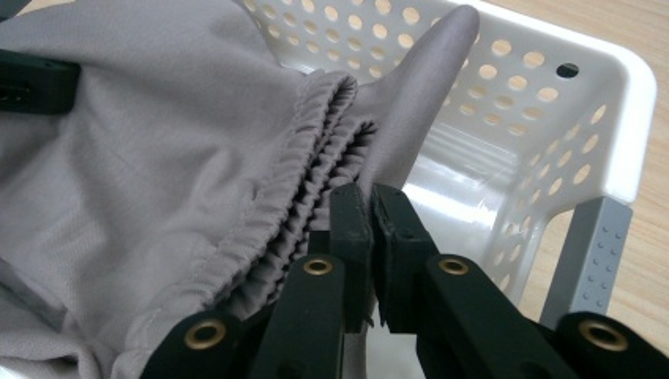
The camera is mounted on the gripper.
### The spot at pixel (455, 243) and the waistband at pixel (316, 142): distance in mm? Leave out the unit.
100

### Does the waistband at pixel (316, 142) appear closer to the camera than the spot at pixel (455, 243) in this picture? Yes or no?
Yes

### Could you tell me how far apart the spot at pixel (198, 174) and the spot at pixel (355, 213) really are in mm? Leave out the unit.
129

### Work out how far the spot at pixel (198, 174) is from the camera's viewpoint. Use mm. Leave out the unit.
189

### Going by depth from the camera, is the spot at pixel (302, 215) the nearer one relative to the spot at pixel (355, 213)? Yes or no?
No

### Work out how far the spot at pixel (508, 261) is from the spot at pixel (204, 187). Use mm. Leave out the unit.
161

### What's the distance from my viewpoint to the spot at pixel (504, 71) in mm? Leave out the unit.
170

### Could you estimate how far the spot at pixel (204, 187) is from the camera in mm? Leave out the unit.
186

